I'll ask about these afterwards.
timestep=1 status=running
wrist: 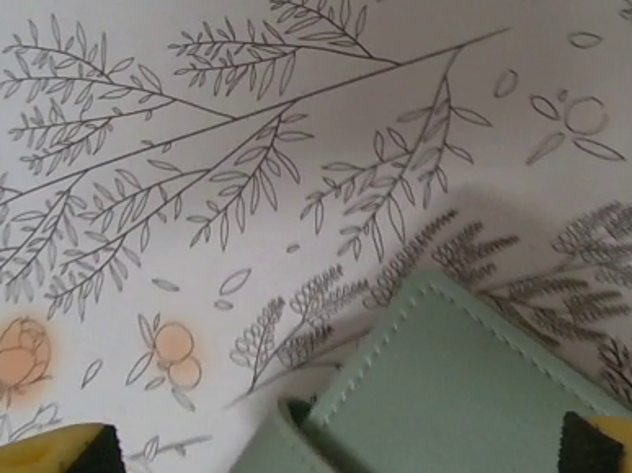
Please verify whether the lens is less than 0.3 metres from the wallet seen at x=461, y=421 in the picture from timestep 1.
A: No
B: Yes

B

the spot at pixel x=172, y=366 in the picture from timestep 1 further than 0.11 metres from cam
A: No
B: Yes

B

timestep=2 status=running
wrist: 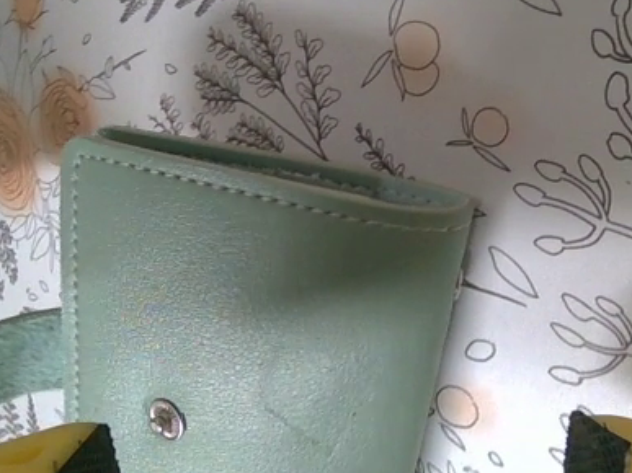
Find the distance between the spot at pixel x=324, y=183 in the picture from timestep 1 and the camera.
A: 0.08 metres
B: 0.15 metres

B

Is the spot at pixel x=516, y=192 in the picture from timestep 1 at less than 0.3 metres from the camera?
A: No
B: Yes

B

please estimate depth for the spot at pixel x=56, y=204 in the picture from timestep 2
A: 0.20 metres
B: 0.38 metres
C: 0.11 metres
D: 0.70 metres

A

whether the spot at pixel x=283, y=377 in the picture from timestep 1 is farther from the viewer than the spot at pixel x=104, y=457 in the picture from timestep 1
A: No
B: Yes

B

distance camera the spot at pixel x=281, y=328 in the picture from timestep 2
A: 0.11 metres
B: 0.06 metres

A

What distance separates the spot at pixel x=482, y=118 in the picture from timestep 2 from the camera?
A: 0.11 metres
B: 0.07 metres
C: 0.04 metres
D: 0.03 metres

A

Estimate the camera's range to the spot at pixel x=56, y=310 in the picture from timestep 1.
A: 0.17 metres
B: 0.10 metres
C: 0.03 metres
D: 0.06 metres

A

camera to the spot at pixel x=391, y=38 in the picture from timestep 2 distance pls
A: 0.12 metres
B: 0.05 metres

A

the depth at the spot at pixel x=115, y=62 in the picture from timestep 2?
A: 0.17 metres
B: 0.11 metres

A

